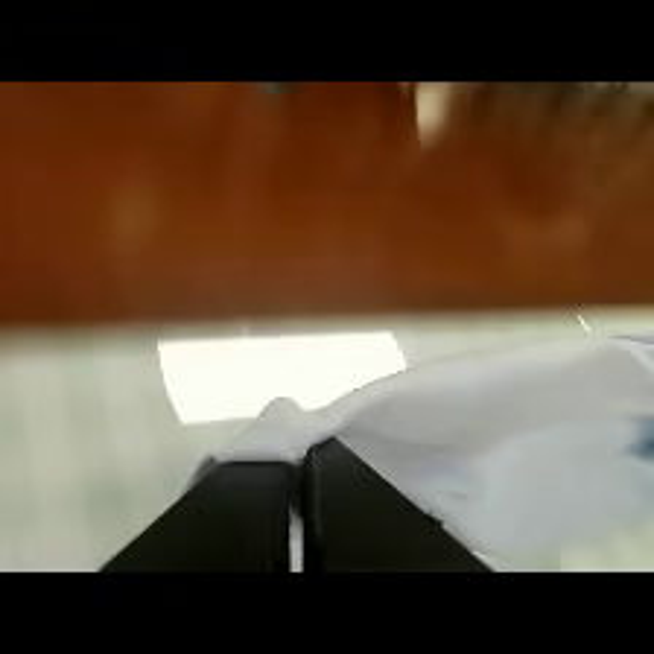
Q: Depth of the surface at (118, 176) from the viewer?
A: 87.3 centimeters
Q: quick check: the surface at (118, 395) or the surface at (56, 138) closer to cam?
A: the surface at (118, 395)
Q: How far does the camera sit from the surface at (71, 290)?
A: 78.7 centimeters
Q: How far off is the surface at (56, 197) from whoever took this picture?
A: 83.1 centimeters
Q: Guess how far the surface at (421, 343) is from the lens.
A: 95.9 centimeters
